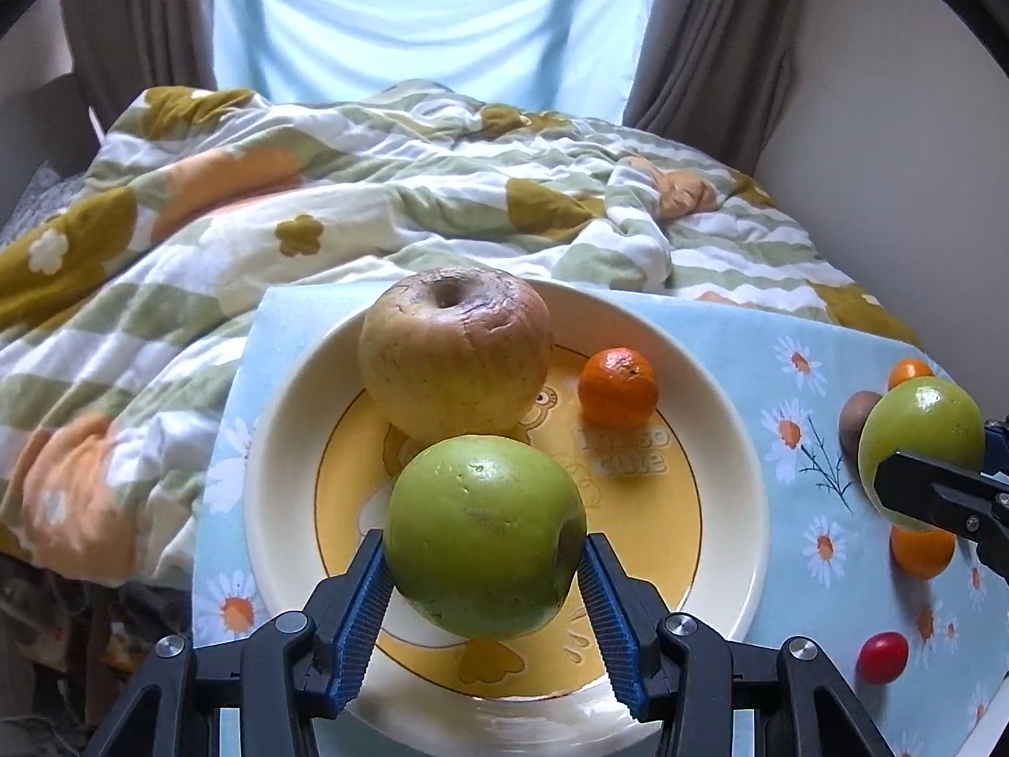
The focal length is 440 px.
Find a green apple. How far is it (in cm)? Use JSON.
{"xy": [483, 533], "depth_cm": 8.9}
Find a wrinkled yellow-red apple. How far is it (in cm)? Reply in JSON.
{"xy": [457, 351], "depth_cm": 13.1}
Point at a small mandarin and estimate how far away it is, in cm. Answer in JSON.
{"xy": [618, 389], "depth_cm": 17.3}
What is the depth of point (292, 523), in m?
0.142
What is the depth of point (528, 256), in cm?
56.3
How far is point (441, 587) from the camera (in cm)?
9.0
